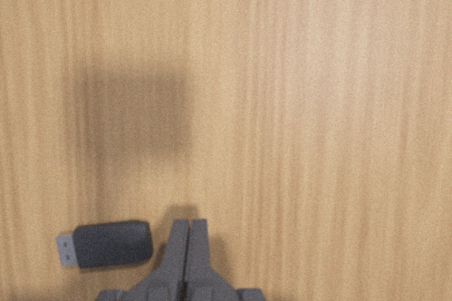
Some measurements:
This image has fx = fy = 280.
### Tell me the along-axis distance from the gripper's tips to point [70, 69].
50 mm along the approach axis.

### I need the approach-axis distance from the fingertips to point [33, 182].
Looks like 24 mm.

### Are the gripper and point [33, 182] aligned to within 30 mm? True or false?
False.

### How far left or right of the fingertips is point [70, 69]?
Just about 56 mm left.

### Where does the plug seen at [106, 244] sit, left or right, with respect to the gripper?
Going by the photo, left.

